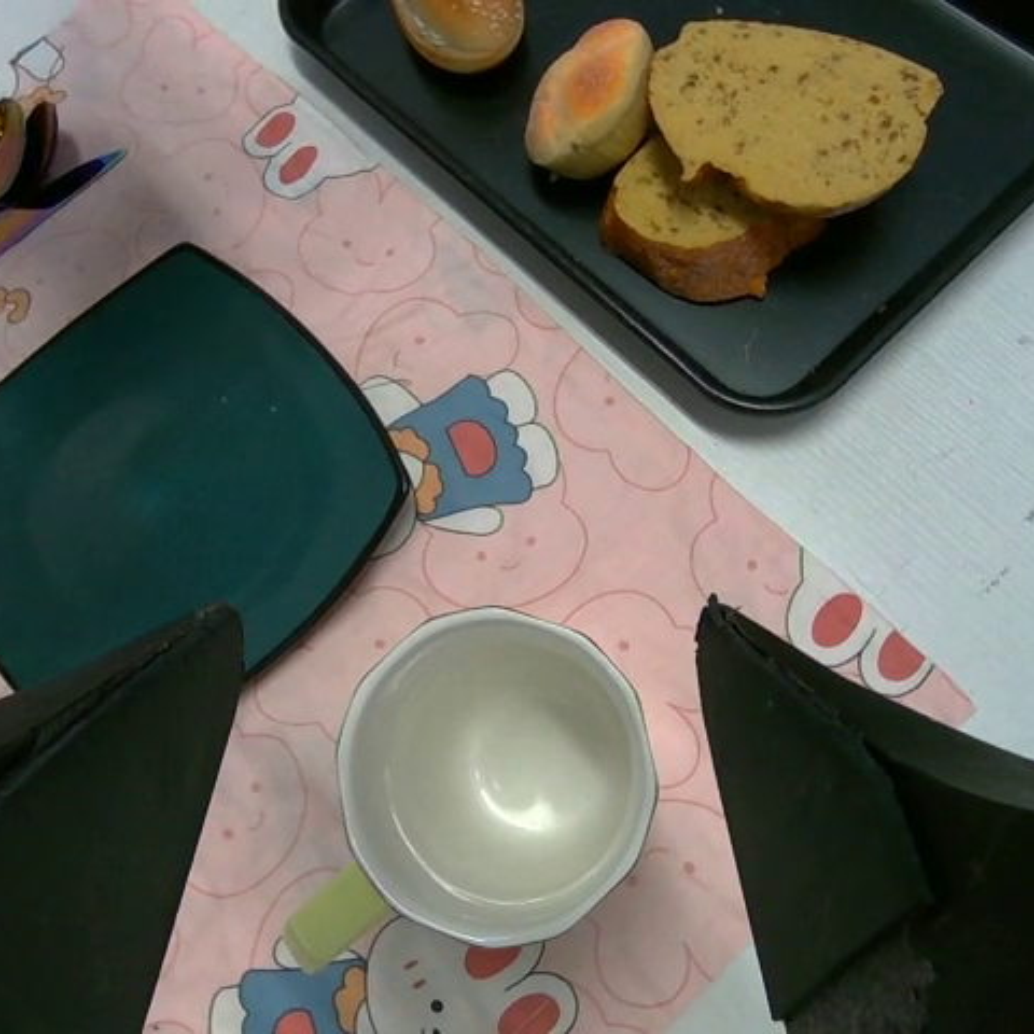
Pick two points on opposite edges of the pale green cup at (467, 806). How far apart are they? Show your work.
Physical span ≈ 7.9 cm
Opposite edges: (339, 770), (637, 854)
Span in the image = sqrt((637 - 339)^2 + (854 - 770)^2) = 310 px
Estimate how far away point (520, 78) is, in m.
0.404
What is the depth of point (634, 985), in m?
0.295
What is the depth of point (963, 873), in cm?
6.8
